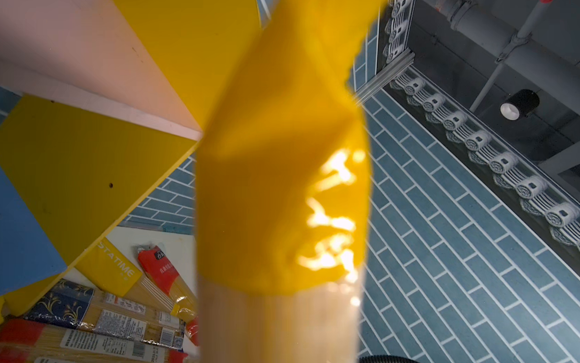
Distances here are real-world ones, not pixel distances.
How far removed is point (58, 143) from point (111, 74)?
0.721ft

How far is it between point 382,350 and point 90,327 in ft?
1.66

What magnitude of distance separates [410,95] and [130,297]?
3.024 ft

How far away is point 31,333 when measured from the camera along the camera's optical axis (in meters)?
0.29

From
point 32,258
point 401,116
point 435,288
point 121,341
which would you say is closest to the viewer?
point 32,258

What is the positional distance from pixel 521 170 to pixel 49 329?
103.4cm

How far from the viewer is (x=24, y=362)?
269 mm

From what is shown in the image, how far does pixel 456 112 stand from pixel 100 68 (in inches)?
33.00

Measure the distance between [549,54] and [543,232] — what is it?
1.82 meters

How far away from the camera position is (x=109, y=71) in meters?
0.17

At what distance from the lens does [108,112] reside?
148 millimetres

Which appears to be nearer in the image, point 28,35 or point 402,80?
point 28,35

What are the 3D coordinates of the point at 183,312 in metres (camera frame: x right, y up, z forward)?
(-0.275, -0.316, 0.560)

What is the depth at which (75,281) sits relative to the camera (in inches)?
16.06

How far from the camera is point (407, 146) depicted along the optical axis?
0.75m

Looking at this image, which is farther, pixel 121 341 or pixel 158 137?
pixel 121 341

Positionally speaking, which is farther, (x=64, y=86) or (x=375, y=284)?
(x=375, y=284)

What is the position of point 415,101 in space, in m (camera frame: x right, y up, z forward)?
(0.381, 0.223, 0.777)

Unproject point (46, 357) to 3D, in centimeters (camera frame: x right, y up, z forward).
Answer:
(-34.8, -23.3, 28.7)

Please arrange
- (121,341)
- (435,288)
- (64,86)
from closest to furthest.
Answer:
(64,86)
(121,341)
(435,288)

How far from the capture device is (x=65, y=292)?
36.4cm

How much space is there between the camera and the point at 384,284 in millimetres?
673

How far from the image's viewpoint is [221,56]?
264 mm
